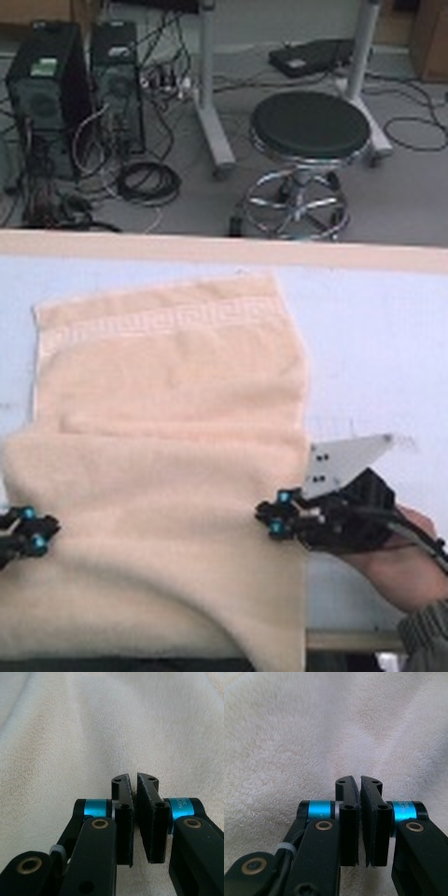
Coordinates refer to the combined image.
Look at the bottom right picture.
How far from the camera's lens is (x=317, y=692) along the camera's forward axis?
17.3 centimetres

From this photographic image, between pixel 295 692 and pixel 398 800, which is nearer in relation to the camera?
pixel 398 800

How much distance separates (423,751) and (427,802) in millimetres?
42

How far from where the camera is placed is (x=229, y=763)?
136 millimetres

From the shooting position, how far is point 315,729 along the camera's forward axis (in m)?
0.162

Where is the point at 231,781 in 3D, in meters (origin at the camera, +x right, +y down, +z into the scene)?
(-0.066, -0.001, 0.128)

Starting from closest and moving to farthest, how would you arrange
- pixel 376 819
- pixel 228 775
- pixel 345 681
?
pixel 376 819 < pixel 228 775 < pixel 345 681

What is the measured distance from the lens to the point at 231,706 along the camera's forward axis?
153mm

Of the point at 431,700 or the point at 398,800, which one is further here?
the point at 431,700

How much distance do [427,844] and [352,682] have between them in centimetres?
16.5

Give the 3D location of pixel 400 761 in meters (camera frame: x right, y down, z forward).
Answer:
(0.050, -0.018, 0.155)

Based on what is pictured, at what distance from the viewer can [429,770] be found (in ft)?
0.497

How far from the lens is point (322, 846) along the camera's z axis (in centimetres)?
6.2

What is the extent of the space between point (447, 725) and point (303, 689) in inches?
4.92

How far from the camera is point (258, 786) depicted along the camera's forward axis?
126 millimetres

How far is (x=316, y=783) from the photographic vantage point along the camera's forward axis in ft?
0.446

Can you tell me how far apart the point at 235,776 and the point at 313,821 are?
8.2cm

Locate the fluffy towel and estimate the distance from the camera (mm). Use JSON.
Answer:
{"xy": [255, 756], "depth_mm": 140}
